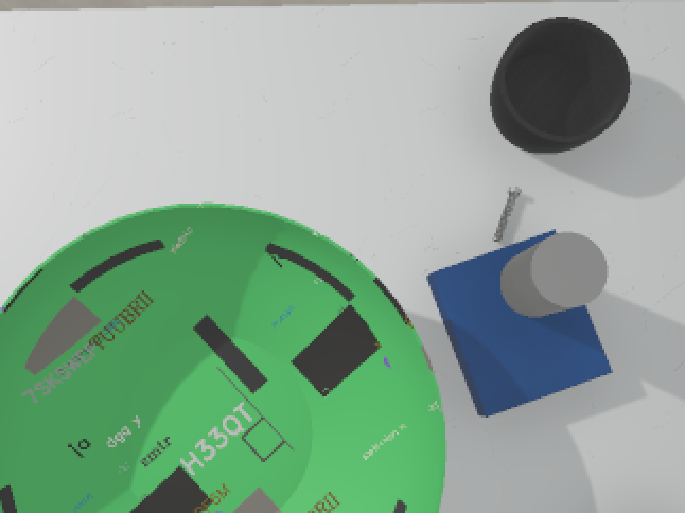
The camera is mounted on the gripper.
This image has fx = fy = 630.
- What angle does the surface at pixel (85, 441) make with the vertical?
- 60°
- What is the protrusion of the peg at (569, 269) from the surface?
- 49 mm
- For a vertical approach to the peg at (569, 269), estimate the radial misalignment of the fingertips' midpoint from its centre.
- 153 mm
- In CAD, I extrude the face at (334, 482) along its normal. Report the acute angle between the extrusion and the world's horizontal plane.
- 59°
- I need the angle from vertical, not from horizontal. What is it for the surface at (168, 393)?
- 90°
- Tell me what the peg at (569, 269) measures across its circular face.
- 39 mm
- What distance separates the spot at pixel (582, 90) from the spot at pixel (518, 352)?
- 174 mm
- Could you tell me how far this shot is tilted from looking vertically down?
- 12°
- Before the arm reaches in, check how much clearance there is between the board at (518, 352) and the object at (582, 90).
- 48 mm
